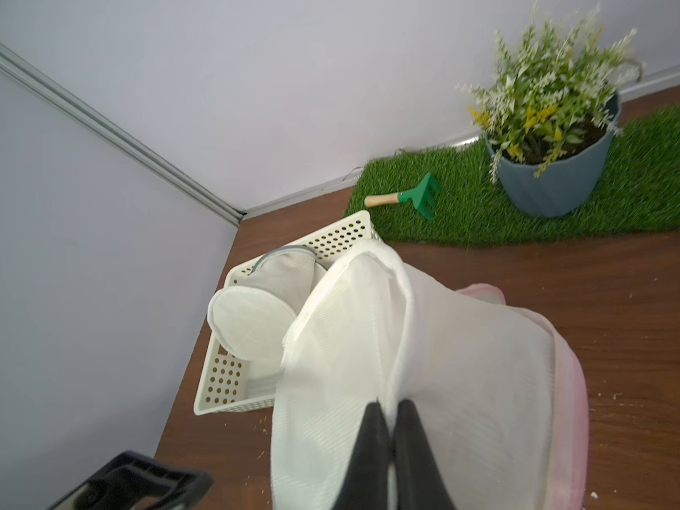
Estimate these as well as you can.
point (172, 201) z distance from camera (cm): 80.7
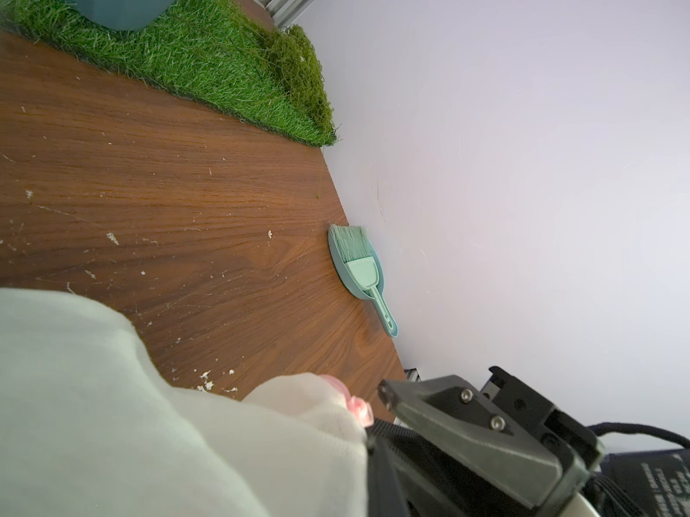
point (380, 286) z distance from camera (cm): 53.8
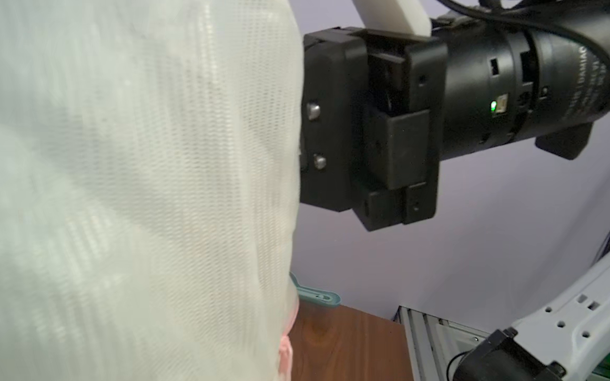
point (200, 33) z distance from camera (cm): 7.8
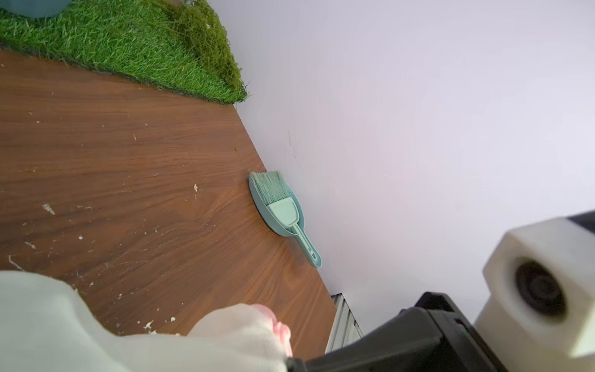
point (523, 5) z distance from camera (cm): 40.6
